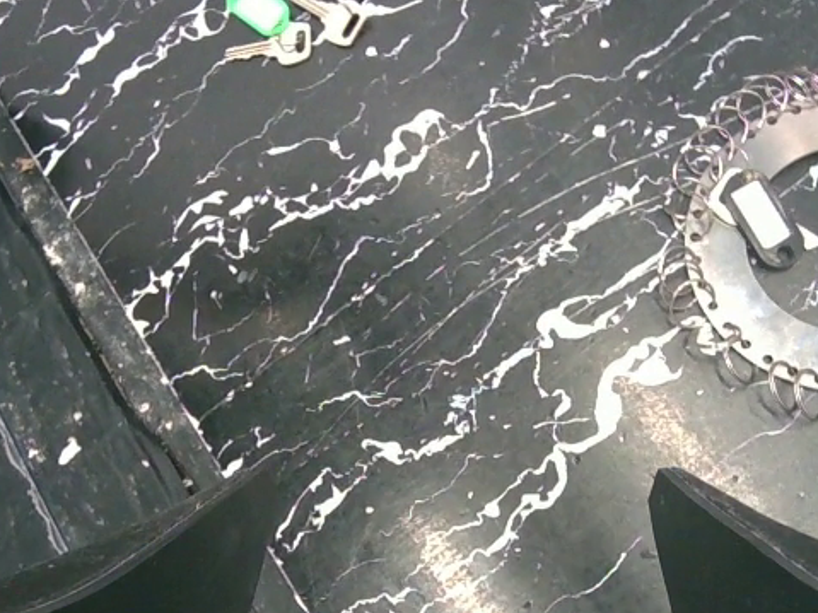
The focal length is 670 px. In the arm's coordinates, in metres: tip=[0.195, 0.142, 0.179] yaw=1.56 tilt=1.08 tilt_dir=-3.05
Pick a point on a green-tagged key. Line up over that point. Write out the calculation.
Green-tagged key: at (270, 17)
Where the gripper would land: (533, 513)
Error right in the picture ~ -0.145 m
Error up in the picture ~ 0.279 m
Picture right, in the arm's axes = (cos(yaw), sin(yaw)) = (cos(1.56), sin(1.56)) = (0.011, 1.000)
Picture up, in the arm's axes = (-sin(yaw), cos(yaw)) = (-1.000, 0.011)
Move = error right * picture right + error up * picture up = -0.145 * (0.011, 1.000) + 0.279 * (-1.000, 0.011) = (-0.281, -0.142) m
Target = tip + move = (0.195, 0.142) + (-0.281, -0.142) = (-0.086, 0.000) m
Length of the move = sqrt((-0.281)**2 + (-0.142)**2) = 0.315 m
Lined up to begin with (within 0.02 m)? 0.315 >= 0.02, so no
